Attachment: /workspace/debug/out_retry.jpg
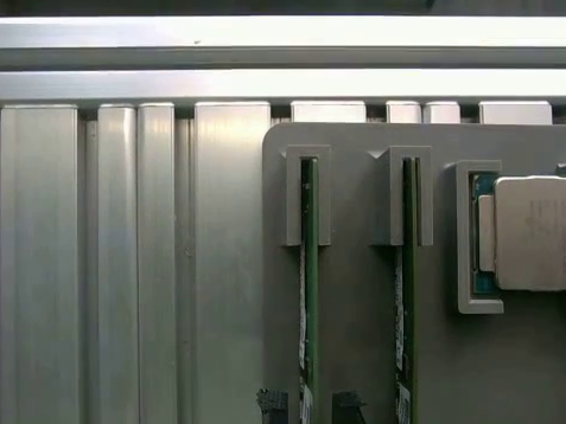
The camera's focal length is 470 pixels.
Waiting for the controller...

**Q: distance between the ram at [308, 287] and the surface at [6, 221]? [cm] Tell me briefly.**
My estimate is 12.7cm.

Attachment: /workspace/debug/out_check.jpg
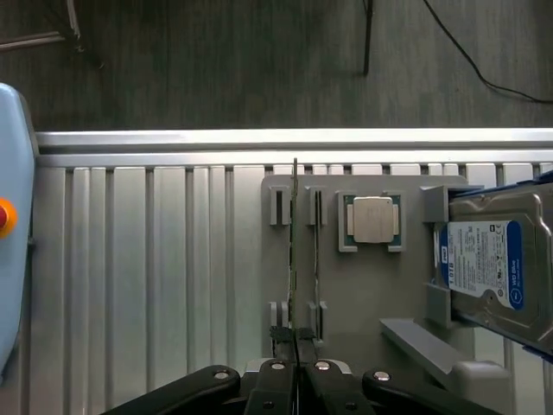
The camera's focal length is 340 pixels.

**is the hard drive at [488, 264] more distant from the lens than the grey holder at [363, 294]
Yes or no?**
no

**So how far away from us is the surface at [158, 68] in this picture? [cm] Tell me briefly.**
Approximately 118.7cm.

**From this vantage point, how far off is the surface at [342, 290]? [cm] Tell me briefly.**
I'd estimate 33.0cm.

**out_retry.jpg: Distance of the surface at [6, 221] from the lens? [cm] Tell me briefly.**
Roughly 19.0cm.

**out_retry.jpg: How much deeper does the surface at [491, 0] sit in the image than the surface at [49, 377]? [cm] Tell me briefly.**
90.6cm, approximately.

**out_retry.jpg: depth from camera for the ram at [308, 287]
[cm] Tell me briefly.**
That's 16.2cm.

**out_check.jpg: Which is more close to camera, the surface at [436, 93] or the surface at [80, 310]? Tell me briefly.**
The surface at [80, 310], by the look of it.

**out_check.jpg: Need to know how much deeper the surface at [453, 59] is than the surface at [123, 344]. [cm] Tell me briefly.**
It's 91.7cm farther away.

